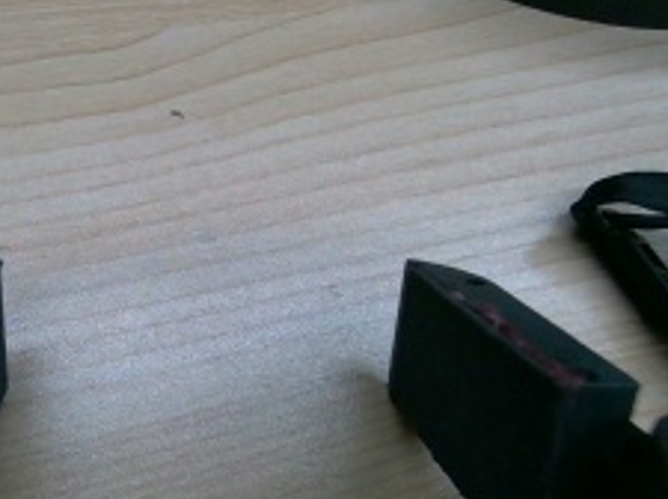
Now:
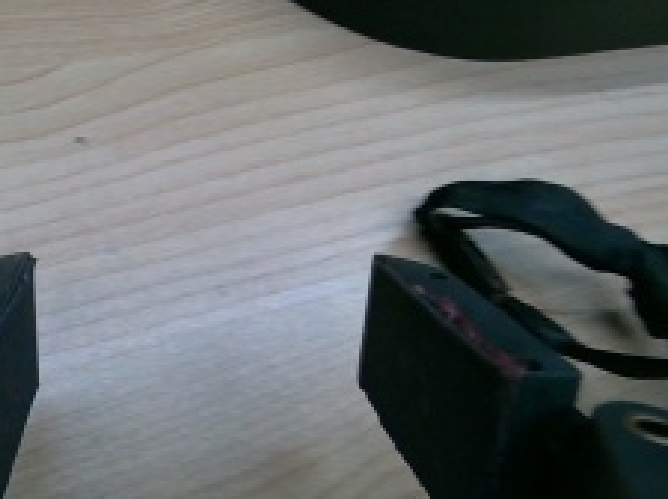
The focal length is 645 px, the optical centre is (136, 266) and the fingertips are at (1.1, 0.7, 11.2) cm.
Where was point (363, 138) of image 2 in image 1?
[505, 118]
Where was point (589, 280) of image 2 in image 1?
out of view
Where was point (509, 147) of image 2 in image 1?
out of view
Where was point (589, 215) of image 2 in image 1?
out of view
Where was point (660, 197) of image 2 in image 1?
out of view
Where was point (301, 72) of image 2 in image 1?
[432, 42]
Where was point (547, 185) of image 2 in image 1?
out of view
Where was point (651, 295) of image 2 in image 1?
out of view
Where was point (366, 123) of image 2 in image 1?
[509, 101]
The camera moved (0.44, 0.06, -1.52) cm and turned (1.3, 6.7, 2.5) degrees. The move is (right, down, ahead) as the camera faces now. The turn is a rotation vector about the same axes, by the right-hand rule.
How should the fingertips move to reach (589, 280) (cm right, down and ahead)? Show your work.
Match in image 1: out of view, so can't triangulate
Depth ≈ 14.2 cm
Right of the camera = (x - centre x) × depth / focal length = (589 - 136) × 14.2 / 645 = 10.0 cm
Down from the camera = (y - centre y) × depth / focal length = (280 - 266) × 14.2 / 645 = 0.3 cm
From the fingertips = (right, down, depth) - fingertips = (10.0, 0.3, 14.2) - (1.1, 0.7, 11.2) = (8.9, -0.4, 3.0) cm
Is that point where the fingertips would close? no
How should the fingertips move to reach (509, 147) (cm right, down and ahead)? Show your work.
Match in image 1: out of view, so can't triangulate
Depth ≈ 16.2 cm
Right of the camera = (x - centre x) × depth / focal length = (509 - 136) × 16.2 / 645 = 9.4 cm
Down from the camera = (y - centre y) × depth / focal length = (147 - 266) × 16.2 / 645 = -3.0 cm
From the fingertips = (right, down, depth) - fingertips = (9.4, -3.0, 16.2) - (1.1, 0.7, 11.2) = (8.3, -3.7, 5.0) cm
Is that point where the fingertips would close? no
